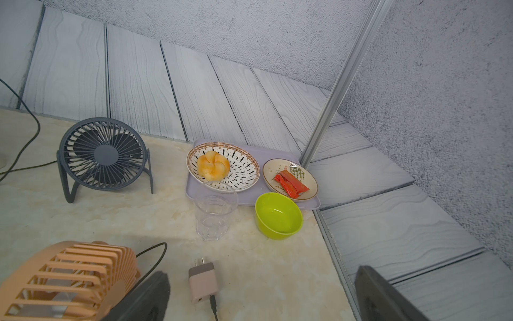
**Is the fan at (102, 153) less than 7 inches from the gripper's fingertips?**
No.

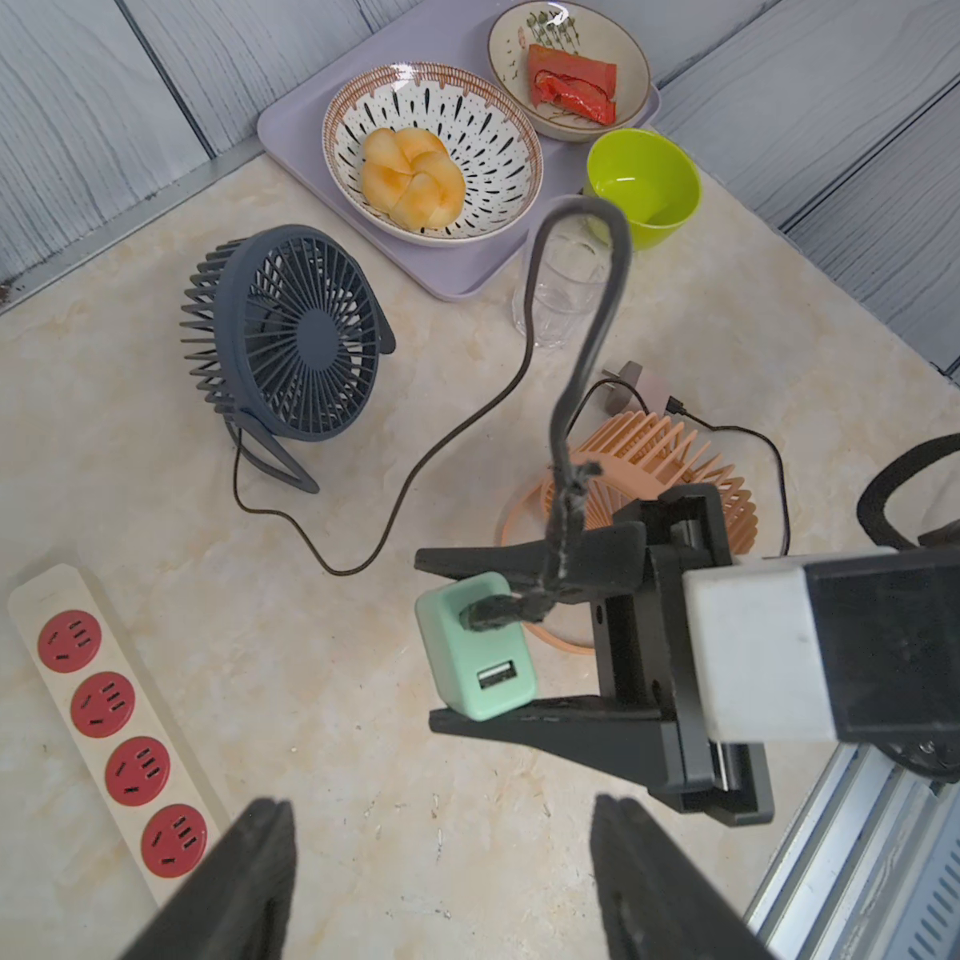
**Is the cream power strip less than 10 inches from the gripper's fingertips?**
No.

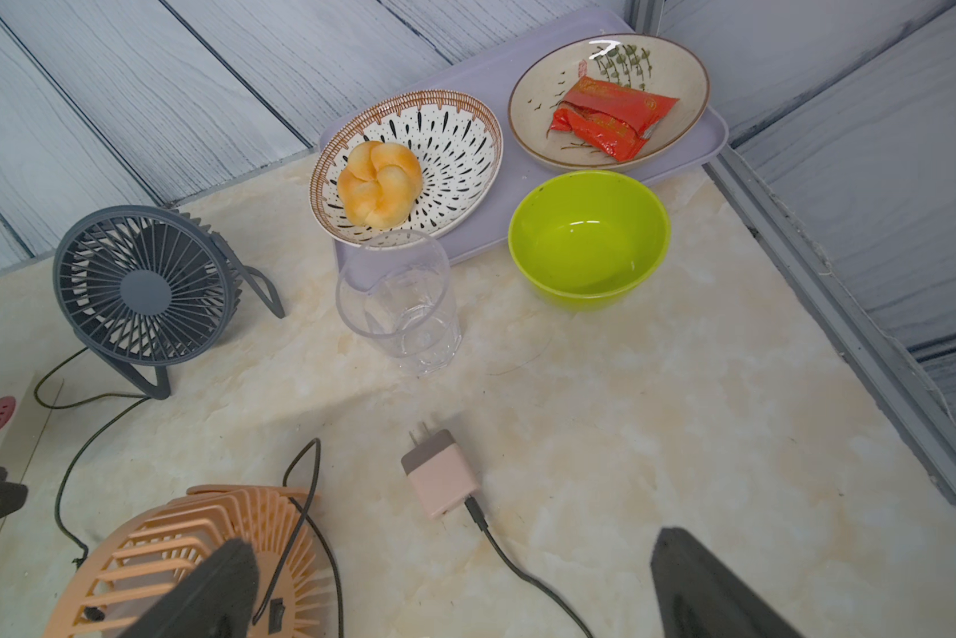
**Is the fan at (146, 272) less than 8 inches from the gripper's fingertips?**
No.

